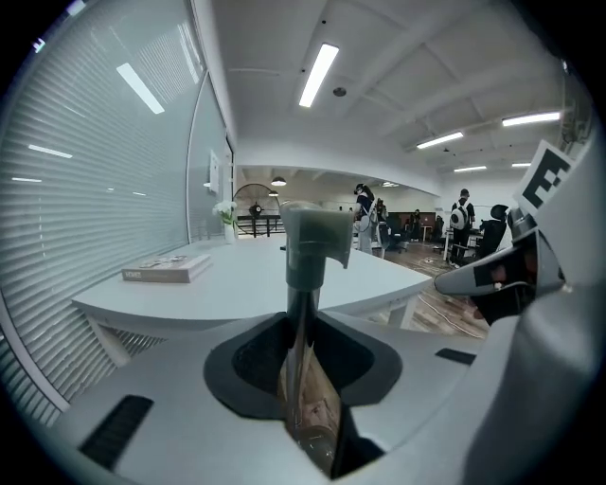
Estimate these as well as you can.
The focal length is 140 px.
* **pixel (x=363, y=285)/pixel (x=347, y=115) closer to camera:** pixel (x=363, y=285)
* **camera-to-pixel (x=218, y=233) distance:** 1.61 m
* **pixel (x=208, y=219) z-depth:** 1.31 m
* **estimated depth of pixel (x=430, y=261):** 2.49 m
* **pixel (x=265, y=261) ↔ pixel (x=430, y=261) distance:** 3.64 m
* **measured depth of pixel (x=366, y=220):** 2.20 m
* **sensor-to-pixel (x=265, y=261) distance:** 0.50 m
* **dist pixel (x=366, y=220) to pixel (x=208, y=219):** 2.23 m
